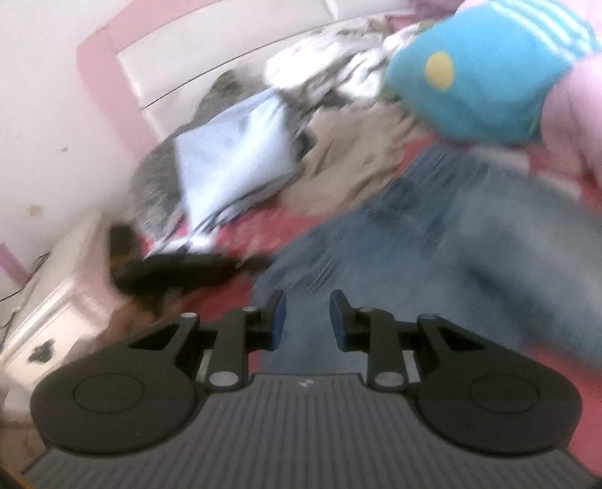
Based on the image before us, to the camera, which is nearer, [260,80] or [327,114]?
[327,114]

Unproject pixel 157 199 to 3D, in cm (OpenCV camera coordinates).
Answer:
(-28.5, -6.2, 48.4)

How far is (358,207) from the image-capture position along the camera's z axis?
370 mm

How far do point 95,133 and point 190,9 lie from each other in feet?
1.42

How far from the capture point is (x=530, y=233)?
229 mm

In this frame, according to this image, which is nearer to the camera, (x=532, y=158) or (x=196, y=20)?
(x=532, y=158)

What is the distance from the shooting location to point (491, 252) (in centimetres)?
22.2

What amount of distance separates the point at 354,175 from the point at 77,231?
740 millimetres

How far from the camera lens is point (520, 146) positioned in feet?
1.01

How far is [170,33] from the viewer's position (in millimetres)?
550

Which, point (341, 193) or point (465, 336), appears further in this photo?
point (341, 193)

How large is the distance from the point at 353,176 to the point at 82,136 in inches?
29.26

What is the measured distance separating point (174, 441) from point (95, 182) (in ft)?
2.83

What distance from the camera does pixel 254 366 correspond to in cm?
23.6

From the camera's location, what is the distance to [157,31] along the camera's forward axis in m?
0.53

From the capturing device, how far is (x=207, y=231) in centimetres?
44.4

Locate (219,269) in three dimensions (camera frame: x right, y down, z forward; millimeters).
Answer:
(-95, 42, 297)
